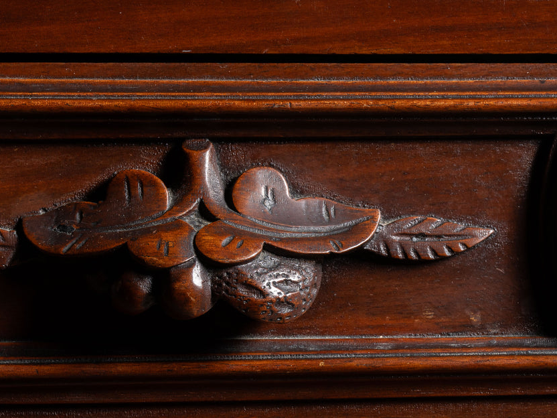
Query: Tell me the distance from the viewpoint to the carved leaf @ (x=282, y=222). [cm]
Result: It's 25.2 centimetres away.
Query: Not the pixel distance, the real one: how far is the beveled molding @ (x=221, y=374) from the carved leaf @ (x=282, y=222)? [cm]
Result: It comes to 4.7 centimetres.
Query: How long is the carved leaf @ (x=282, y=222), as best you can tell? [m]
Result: I make the carved leaf @ (x=282, y=222) about 0.050 metres.
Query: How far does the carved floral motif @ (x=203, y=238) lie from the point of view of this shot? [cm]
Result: Estimated at 24.2 centimetres.
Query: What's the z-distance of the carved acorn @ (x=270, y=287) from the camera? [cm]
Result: About 24.0 centimetres from the camera.
